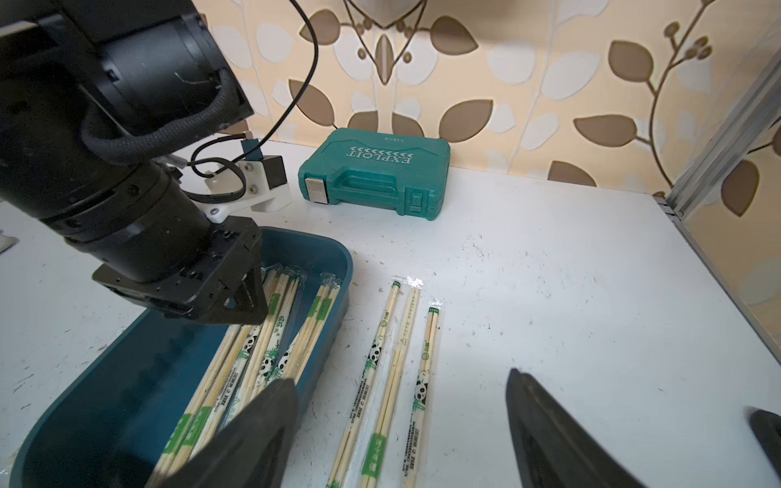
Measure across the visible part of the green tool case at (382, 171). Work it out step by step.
True size: about 24.5 cm
Edge pixels: (306, 160), (446, 181)
Size in pixels = sqrt((446 - 306)^2 + (181 - 160)^2) = 142 px
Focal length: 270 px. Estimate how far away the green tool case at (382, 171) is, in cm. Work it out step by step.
Depth = focal length * true size / size in pixels = 270 * 24.5 / 142 = 46.6 cm
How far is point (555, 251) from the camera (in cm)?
41.4
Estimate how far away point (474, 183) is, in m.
0.548
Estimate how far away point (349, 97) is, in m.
0.592
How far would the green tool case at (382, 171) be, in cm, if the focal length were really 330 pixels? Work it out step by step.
Depth = focal length * true size / size in pixels = 330 * 24.5 / 142 = 56.9 cm
